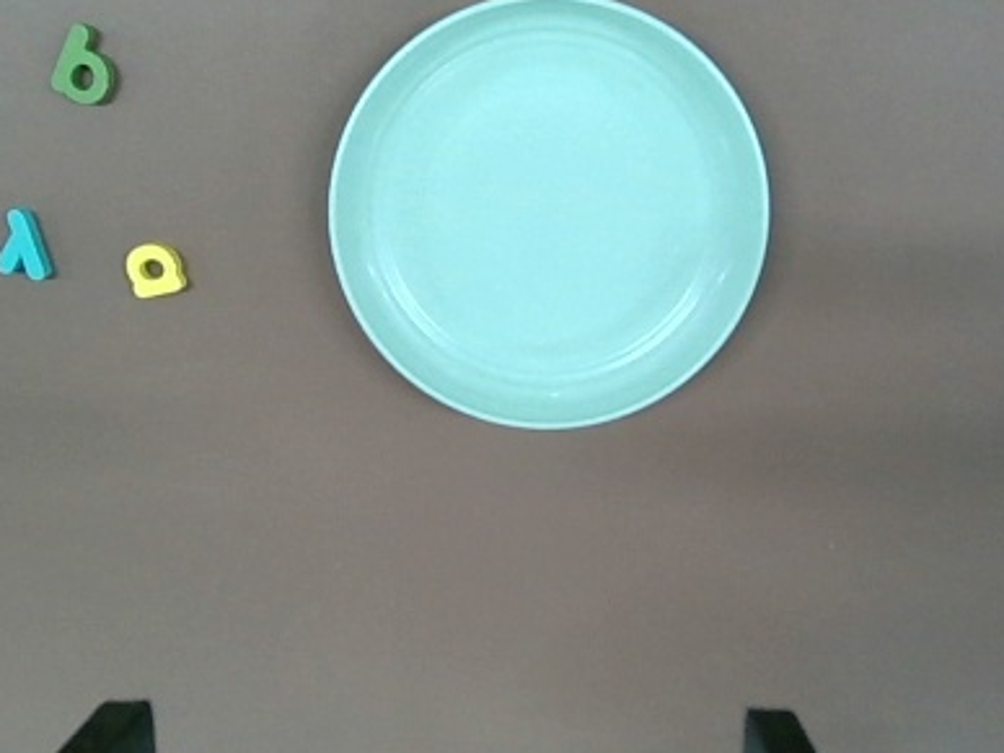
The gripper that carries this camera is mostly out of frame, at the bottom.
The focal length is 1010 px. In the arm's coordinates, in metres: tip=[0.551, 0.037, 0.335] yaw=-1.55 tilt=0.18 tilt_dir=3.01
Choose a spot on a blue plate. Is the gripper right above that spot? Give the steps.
Blue plate: pixel (549, 200)
Going straight down, the gripper lands at: (512, 290)
Error right in the picture ≈ 0.018 m
Error up in the picture ≈ 0.043 m
Picture right, in the arm's axes = (cos(yaw), sin(yaw)) = (cos(-1.55), sin(-1.55)) = (0.021, -1.000)
Picture up, in the arm's axes = (-sin(yaw), cos(yaw)) = (1.000, 0.021)
Move = error right · picture right + error up · picture up = 0.018 · (0.021, -1.000) + 0.043 · (1.000, 0.021) = (0.043, -0.017) m
Target = tip + move = (0.551, 0.037) + (0.043, -0.017) = (0.594, 0.020) m
Length of the move = √(0.043² + (-0.017)²) = 0.046 m
Lined up (within 0.02 m)? 0.046 ≥ 0.02, so no
